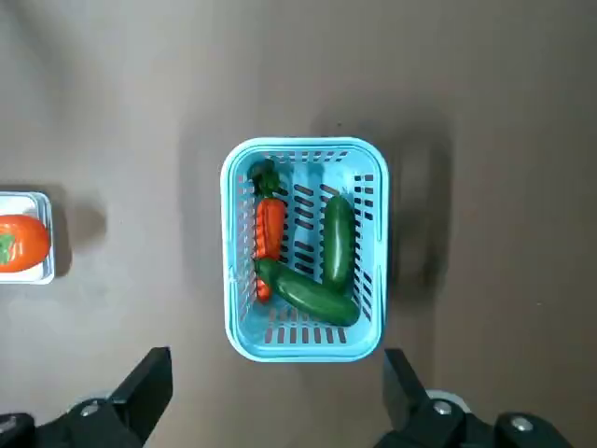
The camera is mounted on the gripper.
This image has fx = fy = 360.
the carrot at (269, 232) → the point at (557, 415) length (cm):
59
depth at the carrot at (269, 232) (cm):
55
measured distance the point at (84, 66) to the point at (83, 217) (cm):
24
dist the point at (437, 115) to the point at (212, 159) (cm):
36
depth reading for the point at (351, 348) (cm):
46
